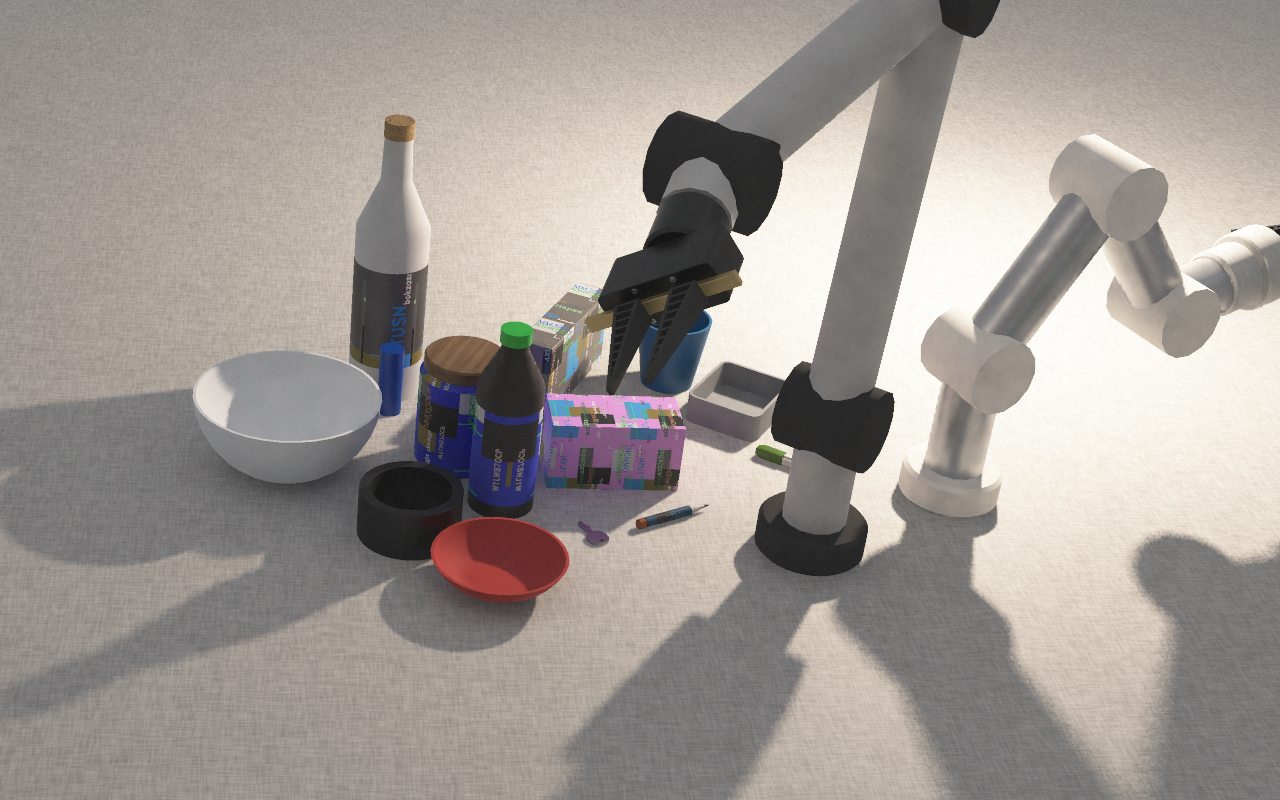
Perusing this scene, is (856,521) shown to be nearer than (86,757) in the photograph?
No

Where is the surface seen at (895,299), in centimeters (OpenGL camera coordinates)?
(23.2, 9.1, -178.4)

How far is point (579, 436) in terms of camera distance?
192.6 centimetres

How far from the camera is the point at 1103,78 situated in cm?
328.5

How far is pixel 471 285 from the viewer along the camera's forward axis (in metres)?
2.327

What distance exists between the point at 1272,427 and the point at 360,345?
103.9cm

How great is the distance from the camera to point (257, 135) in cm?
264.8

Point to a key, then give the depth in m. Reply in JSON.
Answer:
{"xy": [594, 535], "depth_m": 1.881}

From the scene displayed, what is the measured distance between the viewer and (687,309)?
145.1 centimetres

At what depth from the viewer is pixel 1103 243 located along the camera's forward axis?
1.929 metres

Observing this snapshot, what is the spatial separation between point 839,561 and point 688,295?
49.4cm

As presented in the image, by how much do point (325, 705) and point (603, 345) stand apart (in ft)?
2.376

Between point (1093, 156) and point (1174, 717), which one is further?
point (1093, 156)

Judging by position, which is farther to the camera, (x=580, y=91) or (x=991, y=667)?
(x=580, y=91)

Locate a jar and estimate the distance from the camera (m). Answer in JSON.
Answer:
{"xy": [449, 401], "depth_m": 1.899}

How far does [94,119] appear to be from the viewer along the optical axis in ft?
8.628

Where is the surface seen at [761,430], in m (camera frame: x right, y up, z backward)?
(0.129, -0.032, -2.087)

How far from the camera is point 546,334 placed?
6.725 ft

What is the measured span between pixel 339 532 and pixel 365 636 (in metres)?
0.164
